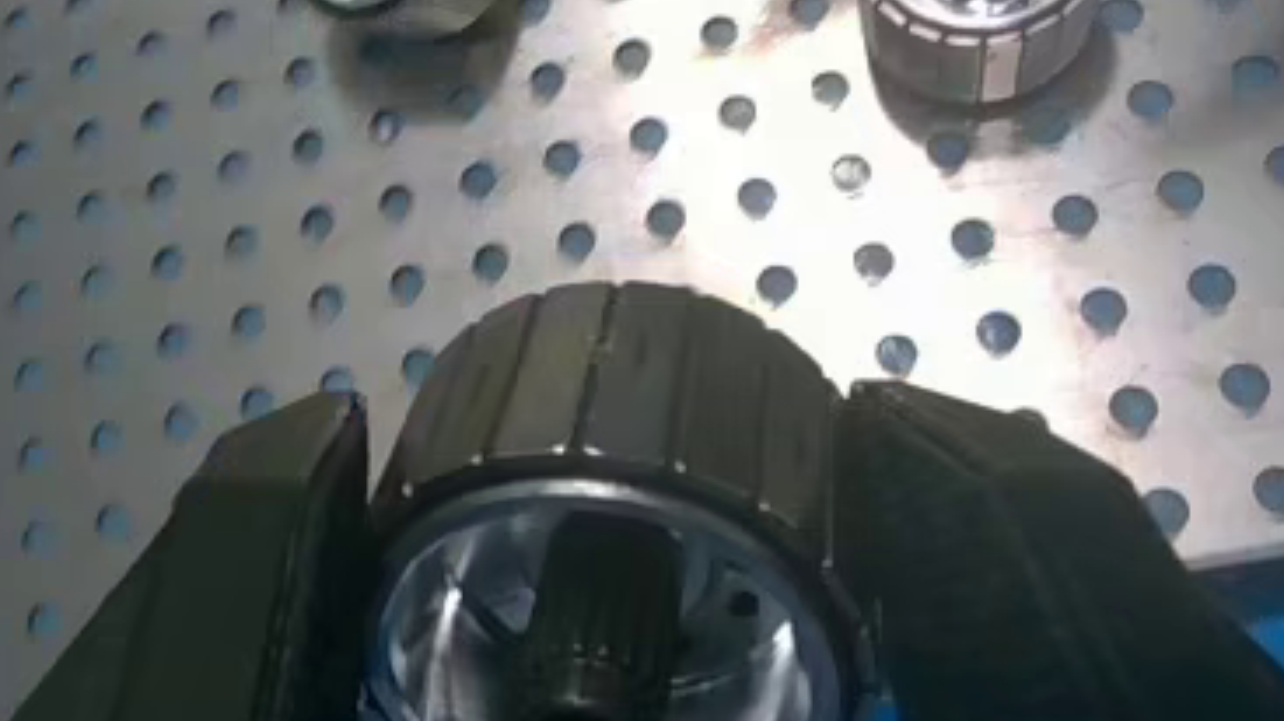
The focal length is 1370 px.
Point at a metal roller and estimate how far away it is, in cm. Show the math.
Position in the image: (614, 582)
Opposite edges: (383, 560), (827, 560)
Apparent size = 827 - 383 = 444 px
Physical size ≈ 3.0 cm
Depth = focal length × physical size / apparent size = 1370 × 3.0 / 444 = 9.3 cm
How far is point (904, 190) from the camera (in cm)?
21.8
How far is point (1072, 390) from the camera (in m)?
0.202
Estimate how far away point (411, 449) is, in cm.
9.9
